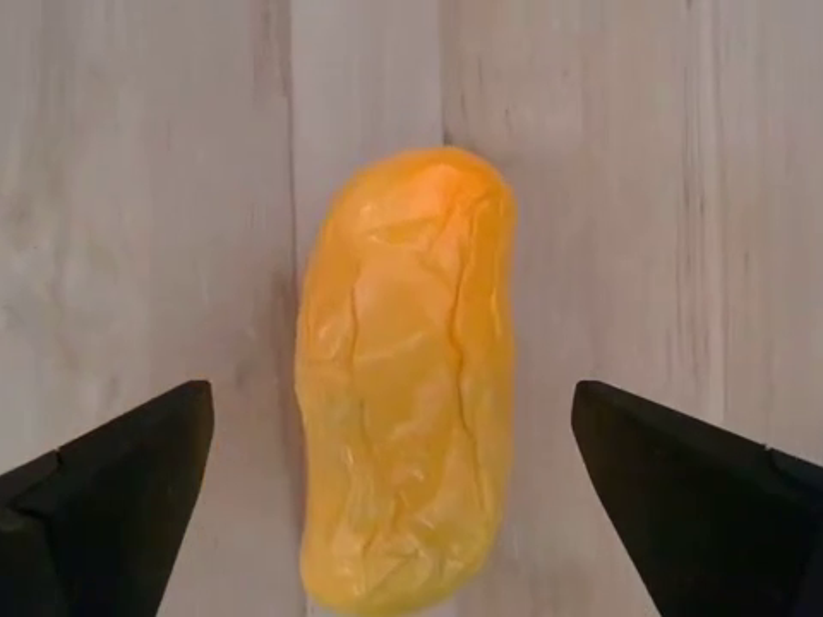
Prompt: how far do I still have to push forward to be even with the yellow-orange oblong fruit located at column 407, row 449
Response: 1.0 cm

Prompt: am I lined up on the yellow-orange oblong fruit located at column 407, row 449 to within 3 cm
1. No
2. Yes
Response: 2. Yes

